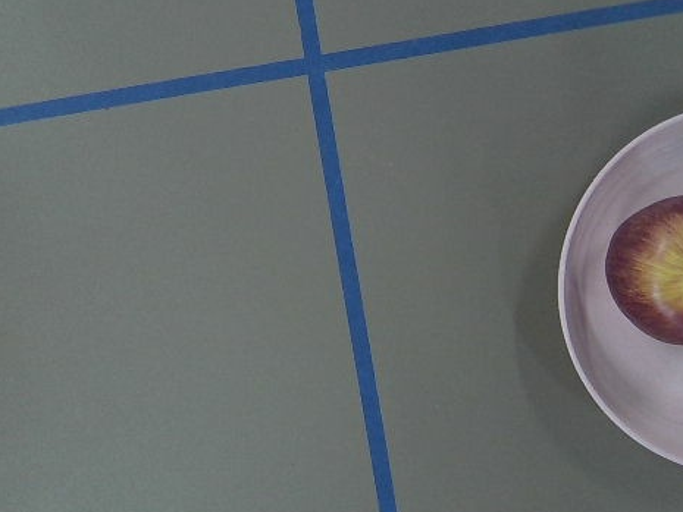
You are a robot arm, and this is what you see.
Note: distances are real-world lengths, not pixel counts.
How far is the spot at <642, 176> to the spot at <94, 316>?
0.325 m
At what distance from the camera does the spot at <429, 150> appear?
0.394 m
How far is the spot at <33, 21> located from the spot at <429, 150>?
0.246 m
Can you tell how far the spot at <226, 175> is from the camera?
0.399 m
How far is the spot at <588, 468> from where the picture was taken?
0.399 m
Work out how far the spot at <33, 21> is from the camera's viewpoint.
0.399 m
What's the as-the-crow-flies distance from the spot at <226, 175> to the spot at <588, 468>?
0.271 m
camera to the spot at <642, 176> distance pls
0.378 m
